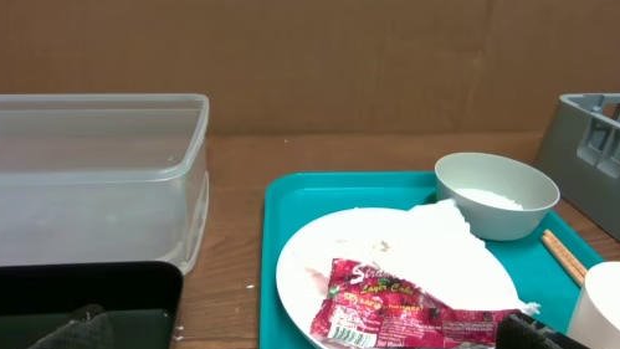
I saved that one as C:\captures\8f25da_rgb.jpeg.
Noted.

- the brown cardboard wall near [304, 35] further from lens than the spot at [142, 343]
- Yes
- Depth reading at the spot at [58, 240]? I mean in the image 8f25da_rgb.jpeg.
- Approximately 30.6 centimeters
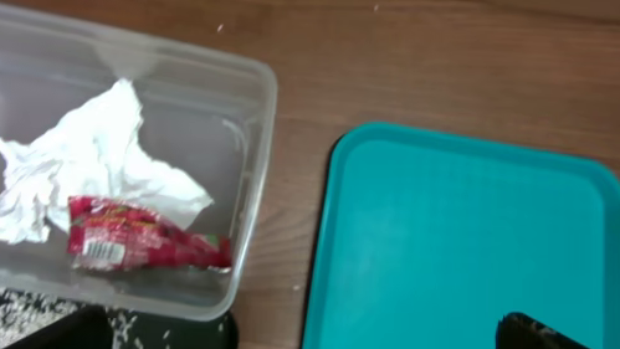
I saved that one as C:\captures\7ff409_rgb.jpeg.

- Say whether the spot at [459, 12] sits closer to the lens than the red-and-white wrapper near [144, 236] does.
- No
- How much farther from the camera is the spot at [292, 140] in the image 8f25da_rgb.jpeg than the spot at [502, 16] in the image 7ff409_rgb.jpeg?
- 14.6 centimeters
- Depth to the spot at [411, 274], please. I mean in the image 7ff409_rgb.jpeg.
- Approximately 37.6 centimeters
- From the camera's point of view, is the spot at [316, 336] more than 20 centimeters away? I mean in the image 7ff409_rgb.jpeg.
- Yes
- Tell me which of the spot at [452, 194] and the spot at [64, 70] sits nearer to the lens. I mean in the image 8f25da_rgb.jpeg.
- The spot at [452, 194]
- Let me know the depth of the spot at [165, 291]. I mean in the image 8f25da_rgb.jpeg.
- Approximately 28.9 centimeters
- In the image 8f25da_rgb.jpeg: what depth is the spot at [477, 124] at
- Approximately 64.9 centimeters
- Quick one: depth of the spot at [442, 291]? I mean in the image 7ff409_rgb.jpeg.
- Approximately 37.6 centimeters
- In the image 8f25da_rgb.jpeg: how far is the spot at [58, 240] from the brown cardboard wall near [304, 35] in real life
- Approximately 38.9 centimeters
